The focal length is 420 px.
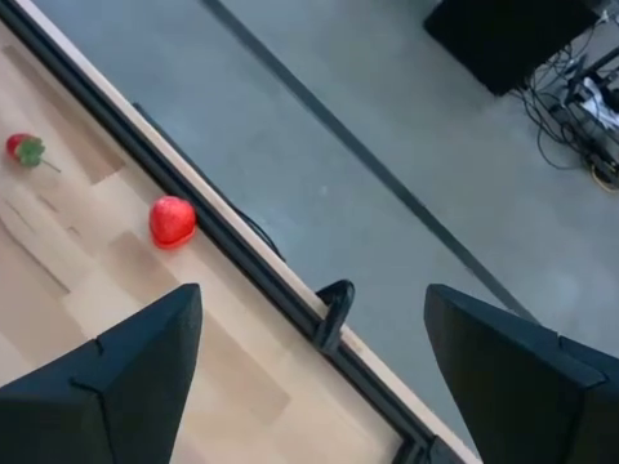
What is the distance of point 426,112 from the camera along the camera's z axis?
209.5cm

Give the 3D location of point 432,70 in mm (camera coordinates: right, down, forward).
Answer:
(652, -862, 2263)

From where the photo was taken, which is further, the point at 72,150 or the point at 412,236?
the point at 412,236

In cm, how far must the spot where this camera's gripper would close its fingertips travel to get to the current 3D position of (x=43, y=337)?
31.5

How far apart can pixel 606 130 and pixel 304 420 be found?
324.6cm

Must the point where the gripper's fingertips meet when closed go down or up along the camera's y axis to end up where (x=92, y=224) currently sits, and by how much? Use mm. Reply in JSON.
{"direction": "up", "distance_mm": 24}

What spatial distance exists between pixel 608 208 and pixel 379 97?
156.3 centimetres

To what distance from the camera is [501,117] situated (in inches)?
94.02

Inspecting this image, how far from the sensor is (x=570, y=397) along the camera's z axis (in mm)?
64

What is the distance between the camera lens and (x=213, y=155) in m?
1.443

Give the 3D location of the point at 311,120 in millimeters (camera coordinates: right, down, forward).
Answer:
(5, -458, 1726)

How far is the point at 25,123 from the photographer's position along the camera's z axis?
38.3 cm

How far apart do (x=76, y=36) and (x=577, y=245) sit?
2.440 metres

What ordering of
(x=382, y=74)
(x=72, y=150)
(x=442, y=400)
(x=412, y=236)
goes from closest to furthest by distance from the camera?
(x=72, y=150)
(x=442, y=400)
(x=412, y=236)
(x=382, y=74)

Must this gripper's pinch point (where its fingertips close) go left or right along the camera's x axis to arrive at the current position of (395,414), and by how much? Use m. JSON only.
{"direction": "right", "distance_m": 0.081}

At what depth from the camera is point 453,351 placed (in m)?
0.096

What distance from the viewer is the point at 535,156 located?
2.388 metres

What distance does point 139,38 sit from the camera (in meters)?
1.503

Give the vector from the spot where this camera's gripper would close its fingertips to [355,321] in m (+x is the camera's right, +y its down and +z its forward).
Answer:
(0.149, 0.287, 1.333)

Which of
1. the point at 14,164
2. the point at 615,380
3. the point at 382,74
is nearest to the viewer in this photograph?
the point at 615,380

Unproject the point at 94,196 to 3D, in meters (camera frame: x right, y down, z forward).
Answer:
(-0.204, -0.034, 0.386)

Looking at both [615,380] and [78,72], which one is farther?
[78,72]

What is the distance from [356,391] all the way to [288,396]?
0.245ft

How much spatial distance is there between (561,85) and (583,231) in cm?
113.5

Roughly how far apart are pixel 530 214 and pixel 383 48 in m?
1.117

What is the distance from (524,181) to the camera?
2.240 m

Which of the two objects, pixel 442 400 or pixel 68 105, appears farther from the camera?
pixel 442 400
